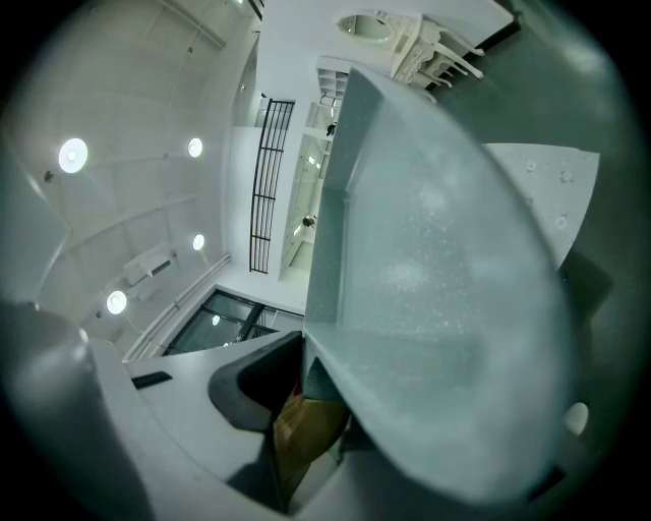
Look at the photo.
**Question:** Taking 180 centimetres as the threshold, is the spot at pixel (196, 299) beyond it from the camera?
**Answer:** Yep

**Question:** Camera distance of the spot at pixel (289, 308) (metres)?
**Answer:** 5.479 metres

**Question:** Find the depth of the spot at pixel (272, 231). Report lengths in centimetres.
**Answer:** 537.4 centimetres

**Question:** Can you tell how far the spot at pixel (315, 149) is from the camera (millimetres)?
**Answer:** 5403 millimetres

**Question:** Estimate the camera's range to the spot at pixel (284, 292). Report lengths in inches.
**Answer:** 233.1 inches

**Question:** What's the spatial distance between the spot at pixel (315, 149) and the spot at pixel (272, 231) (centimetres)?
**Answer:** 377.9 centimetres

